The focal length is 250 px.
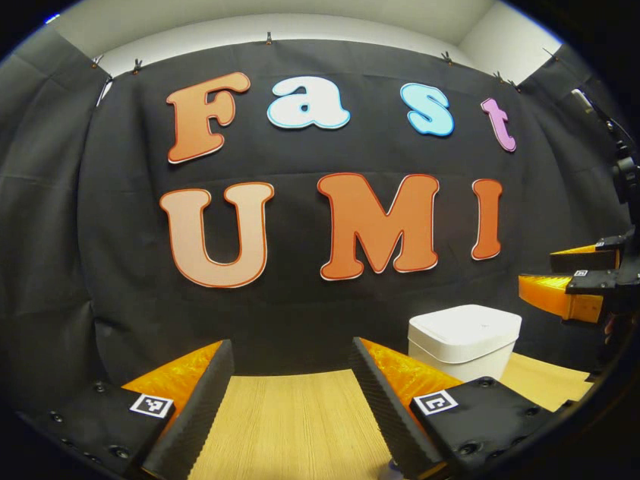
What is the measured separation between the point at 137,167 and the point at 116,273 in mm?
274

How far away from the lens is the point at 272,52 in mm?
389

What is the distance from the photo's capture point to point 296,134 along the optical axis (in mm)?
429

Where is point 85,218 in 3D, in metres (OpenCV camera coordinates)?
(-0.530, -0.055, 0.358)

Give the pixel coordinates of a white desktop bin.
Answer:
[464,339]

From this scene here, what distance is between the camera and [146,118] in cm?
37.7

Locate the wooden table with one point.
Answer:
(291, 422)

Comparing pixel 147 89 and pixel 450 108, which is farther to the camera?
pixel 450 108

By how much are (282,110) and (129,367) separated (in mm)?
769

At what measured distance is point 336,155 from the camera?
0.445m

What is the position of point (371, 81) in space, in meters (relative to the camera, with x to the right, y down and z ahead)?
(0.130, -0.399, 0.429)

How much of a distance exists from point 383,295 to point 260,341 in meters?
0.288

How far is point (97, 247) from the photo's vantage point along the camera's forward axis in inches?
14.74

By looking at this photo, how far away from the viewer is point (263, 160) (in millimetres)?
432

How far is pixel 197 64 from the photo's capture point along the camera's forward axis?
0.371 metres

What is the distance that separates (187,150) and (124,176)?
172 millimetres

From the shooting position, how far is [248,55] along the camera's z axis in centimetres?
38.3
